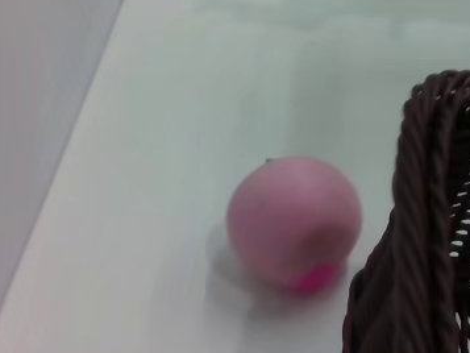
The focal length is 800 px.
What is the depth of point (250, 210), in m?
0.372
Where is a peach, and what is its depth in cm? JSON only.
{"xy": [295, 224], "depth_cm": 36.4}
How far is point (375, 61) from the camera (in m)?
0.527
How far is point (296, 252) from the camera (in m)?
0.367
